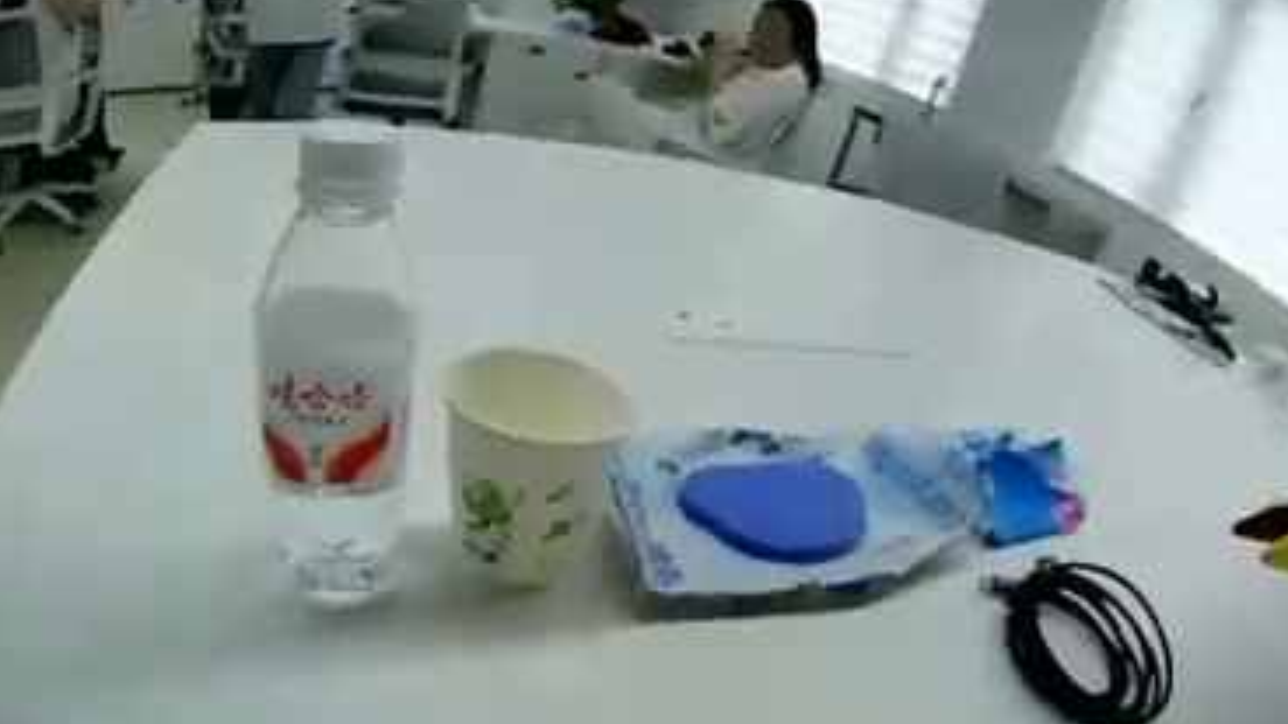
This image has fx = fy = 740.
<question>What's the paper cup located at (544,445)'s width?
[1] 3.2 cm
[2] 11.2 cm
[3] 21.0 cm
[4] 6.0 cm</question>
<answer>4</answer>
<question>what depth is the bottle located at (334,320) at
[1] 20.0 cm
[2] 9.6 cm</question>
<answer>1</answer>
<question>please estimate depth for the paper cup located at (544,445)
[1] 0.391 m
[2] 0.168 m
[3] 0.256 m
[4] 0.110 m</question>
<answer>3</answer>
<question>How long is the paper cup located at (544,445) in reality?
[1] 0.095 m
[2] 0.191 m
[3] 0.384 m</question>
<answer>1</answer>
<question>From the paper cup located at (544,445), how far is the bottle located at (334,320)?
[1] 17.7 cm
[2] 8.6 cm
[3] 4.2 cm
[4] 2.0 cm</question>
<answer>2</answer>
